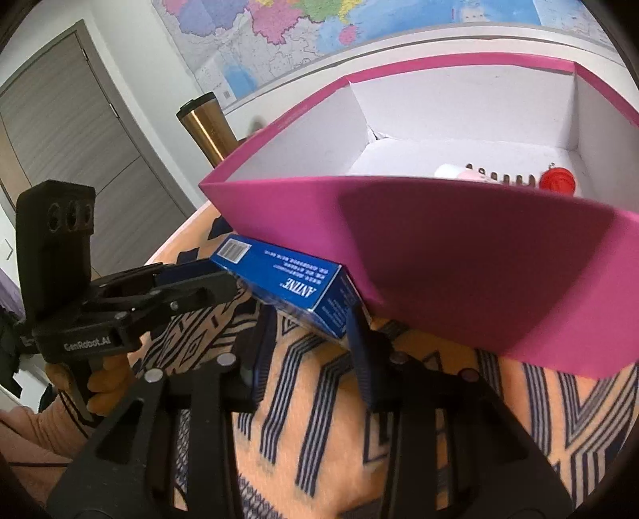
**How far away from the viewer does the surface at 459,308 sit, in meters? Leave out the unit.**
0.089

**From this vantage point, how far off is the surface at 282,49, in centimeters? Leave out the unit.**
33.1

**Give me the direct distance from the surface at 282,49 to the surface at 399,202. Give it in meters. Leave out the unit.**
0.444

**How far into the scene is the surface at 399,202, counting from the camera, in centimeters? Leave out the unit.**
6.6

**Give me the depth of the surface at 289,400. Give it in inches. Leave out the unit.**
5.2

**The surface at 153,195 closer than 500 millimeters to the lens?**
No

